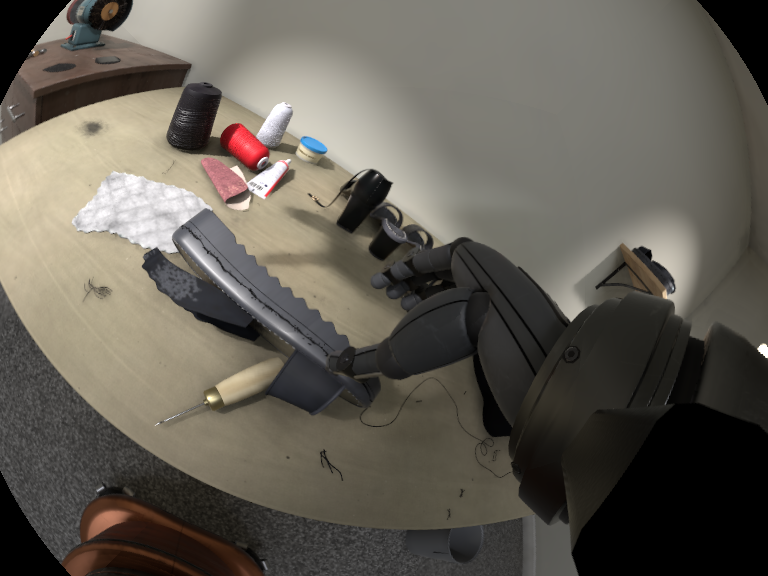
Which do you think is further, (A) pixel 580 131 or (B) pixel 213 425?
(A) pixel 580 131

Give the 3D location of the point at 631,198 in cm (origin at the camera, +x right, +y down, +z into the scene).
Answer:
(91.7, -33.2, 59.0)

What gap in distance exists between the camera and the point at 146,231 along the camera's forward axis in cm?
20.6

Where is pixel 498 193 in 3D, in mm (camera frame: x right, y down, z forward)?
(353, -291, 700)

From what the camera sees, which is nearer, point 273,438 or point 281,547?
point 273,438

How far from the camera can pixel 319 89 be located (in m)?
0.556

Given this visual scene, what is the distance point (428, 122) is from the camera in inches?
23.54

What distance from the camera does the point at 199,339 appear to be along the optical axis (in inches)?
7.87

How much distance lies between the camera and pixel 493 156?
0.631m

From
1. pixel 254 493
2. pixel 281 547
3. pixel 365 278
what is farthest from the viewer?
pixel 281 547

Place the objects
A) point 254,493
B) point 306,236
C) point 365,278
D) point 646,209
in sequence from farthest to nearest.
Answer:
point 646,209 → point 365,278 → point 306,236 → point 254,493

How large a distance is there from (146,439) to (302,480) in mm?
143

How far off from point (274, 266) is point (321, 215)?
182 mm

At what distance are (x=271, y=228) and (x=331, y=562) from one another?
3.651ft

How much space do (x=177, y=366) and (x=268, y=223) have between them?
0.830 feet

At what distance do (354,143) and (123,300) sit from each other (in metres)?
0.681

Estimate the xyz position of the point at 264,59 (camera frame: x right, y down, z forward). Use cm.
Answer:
(-35.4, -67.7, 48.5)

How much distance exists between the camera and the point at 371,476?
221mm

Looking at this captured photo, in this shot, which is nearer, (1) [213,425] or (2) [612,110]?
(1) [213,425]

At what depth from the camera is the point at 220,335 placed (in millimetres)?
218

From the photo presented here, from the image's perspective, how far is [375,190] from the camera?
0.420 m

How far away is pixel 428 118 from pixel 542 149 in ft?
1.163

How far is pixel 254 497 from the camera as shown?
0.144 meters
